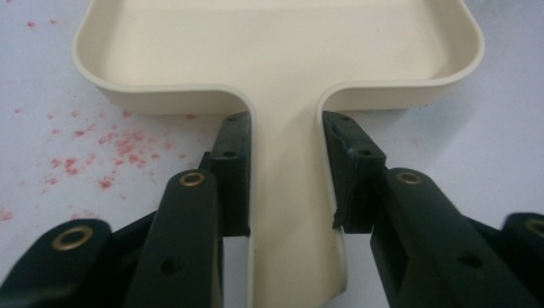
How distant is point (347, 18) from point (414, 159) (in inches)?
3.07

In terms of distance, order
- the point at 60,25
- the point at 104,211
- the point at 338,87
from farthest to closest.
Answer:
the point at 60,25, the point at 104,211, the point at 338,87

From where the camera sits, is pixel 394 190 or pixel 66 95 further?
pixel 66 95

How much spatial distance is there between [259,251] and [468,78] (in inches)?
5.63

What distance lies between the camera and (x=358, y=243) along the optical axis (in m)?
0.120

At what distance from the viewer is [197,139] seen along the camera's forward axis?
0.138 m

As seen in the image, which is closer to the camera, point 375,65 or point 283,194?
point 283,194

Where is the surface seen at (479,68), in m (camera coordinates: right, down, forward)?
(0.113, -0.046, 0.152)

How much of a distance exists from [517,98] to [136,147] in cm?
19.6

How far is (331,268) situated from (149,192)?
88 mm

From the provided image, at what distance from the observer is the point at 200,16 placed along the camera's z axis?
14.5 cm

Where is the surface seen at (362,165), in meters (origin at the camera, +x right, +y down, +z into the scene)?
(0.023, 0.003, 0.072)

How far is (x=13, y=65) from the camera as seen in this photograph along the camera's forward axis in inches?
5.92

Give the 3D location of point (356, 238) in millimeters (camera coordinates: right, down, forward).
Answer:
(36, 36, 119)

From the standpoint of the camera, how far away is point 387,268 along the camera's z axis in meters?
0.067

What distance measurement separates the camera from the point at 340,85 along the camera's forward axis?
0.099 meters

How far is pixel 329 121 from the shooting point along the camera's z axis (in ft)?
0.310

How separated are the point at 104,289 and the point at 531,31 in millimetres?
229

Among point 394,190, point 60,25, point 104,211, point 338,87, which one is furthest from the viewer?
point 60,25

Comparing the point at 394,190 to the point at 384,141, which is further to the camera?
the point at 384,141

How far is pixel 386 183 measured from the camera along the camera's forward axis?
0.068m

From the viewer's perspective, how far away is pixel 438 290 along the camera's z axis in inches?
1.80
